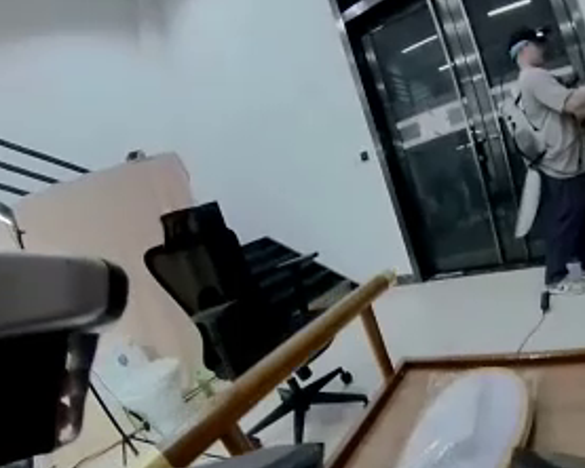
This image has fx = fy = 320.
Depth estimate for pixel (x=535, y=304), please.

1.58 metres.

Locate a person with one point.

(x=550, y=161)

